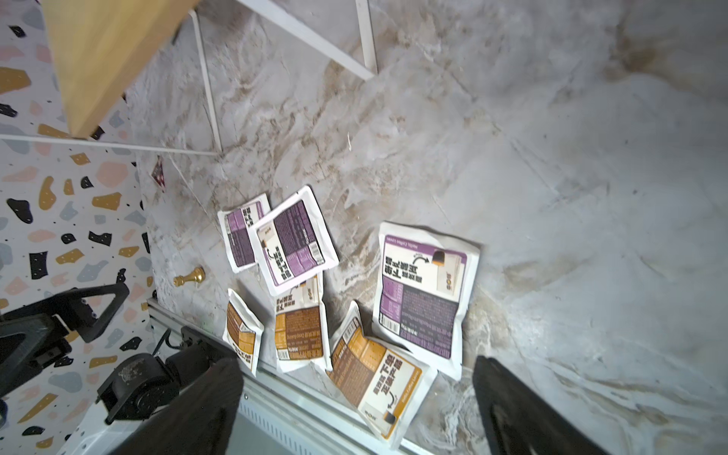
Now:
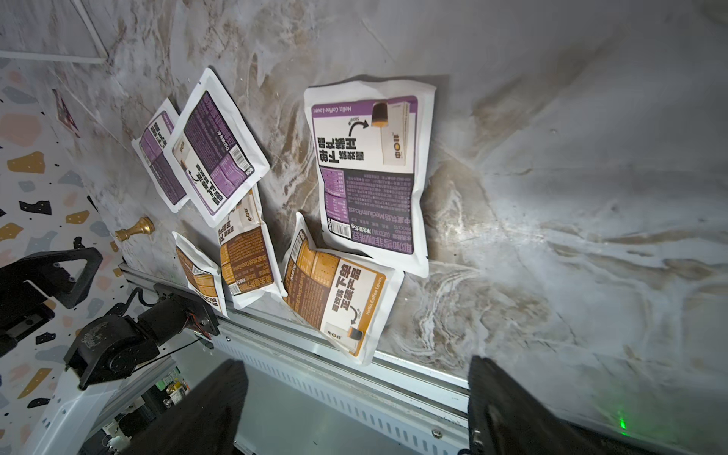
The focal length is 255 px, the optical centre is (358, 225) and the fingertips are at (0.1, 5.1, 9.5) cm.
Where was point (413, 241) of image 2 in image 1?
[451, 349]
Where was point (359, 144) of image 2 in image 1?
[419, 271]
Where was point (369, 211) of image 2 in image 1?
[419, 319]
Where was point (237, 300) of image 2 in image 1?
[281, 365]
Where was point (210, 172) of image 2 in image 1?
[287, 255]
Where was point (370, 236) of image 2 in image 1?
[416, 337]
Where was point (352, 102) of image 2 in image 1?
[418, 243]
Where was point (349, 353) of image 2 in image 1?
[380, 435]
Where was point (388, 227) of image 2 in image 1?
[433, 334]
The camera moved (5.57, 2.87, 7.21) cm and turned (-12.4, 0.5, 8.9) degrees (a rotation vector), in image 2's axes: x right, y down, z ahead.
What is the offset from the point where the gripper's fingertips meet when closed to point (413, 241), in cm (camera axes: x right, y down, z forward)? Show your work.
Same point in image 1: (451, 349)
Lens distortion: small
Corrected for the turn = (451, 349) rotated by (12.4, -0.5, -8.9) degrees = (455, 272)
Disparity in x = 455 - 413 = 42 px
Pixels from centre = 455 - 358 = 97 px
Depth = (focal length * move right - pixels from centre * move ahead) / disparity = (255 * 5.57 - 97 * 7.21) / 42 = (1420.35 - 699.37) / 42 = 720.98 / 42 = 17.2 cm
Right of the camera = (x - centre x) * depth / focal length = (413 - 358) * 17.2 / 255 = 3.7 cm
Down from the camera = (y - centre y) * depth / focal length = (241 - 225) * 17.2 / 255 = 1.1 cm
Offset = (right, down, depth) - fingertips = (3.7, 1.1, 17.2) - (0.1, 5.1, 9.5) = (3.6, -4.0, 7.7) cm
Between the fingers? no
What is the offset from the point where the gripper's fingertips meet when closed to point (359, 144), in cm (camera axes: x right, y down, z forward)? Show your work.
Same point in image 1: (419, 271)
Lens distortion: small, but non-square pixels can throw off triangulation
Depth by eye ~ 17.0 cm
Right of the camera ~ 0.0 cm
Down from the camera ~ -5.1 cm
Offset = (right, down, depth) - fingertips = (0.0, -5.1, 17.0) - (0.1, 5.1, 9.5) = (-0.1, -10.2, 7.5) cm
Between the fingers? no
